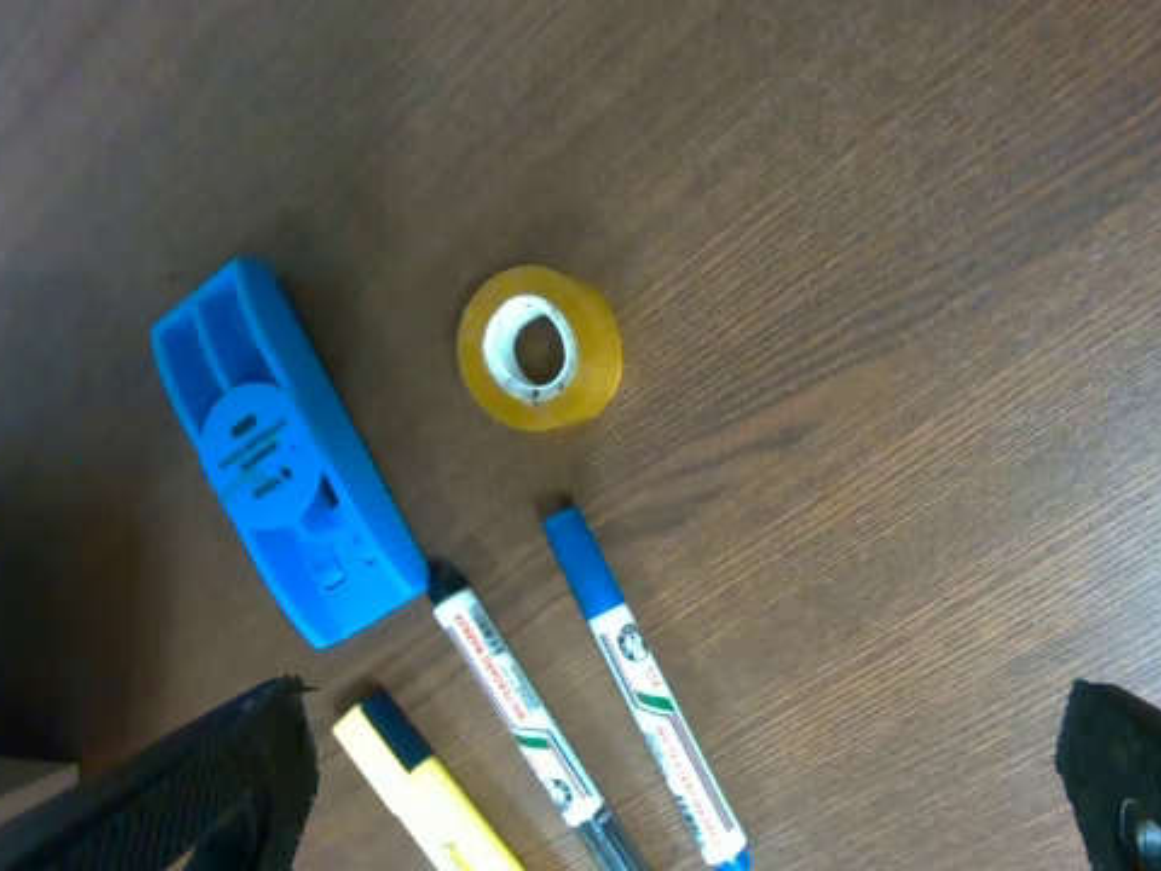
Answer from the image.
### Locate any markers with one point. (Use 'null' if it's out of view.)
(x=642, y=690)

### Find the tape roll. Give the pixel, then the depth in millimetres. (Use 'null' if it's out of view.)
(x=540, y=349), 285 millimeters

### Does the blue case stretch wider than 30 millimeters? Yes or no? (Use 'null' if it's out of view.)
yes

